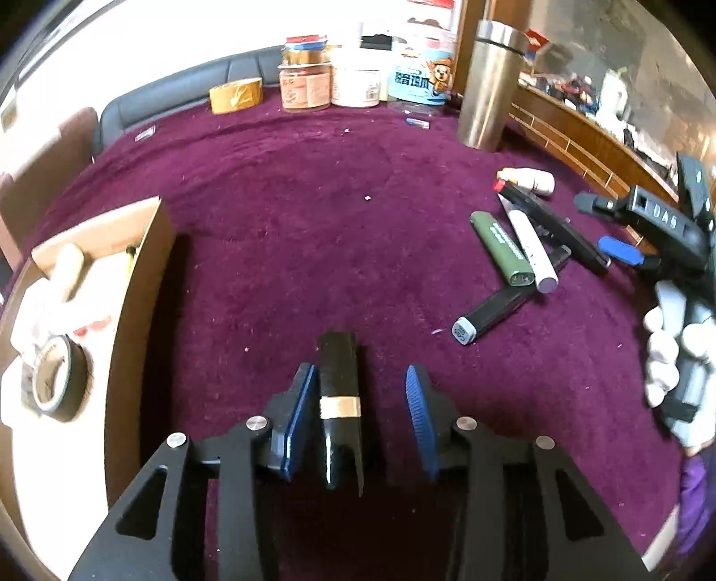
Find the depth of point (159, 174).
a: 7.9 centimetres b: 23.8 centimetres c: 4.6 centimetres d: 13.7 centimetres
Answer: b: 23.8 centimetres
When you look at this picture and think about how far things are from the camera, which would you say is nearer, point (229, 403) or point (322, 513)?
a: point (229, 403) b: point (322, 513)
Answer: b: point (322, 513)
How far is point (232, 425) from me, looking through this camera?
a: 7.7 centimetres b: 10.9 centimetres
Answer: b: 10.9 centimetres
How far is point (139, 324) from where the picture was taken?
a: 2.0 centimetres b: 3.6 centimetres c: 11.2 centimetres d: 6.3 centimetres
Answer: c: 11.2 centimetres
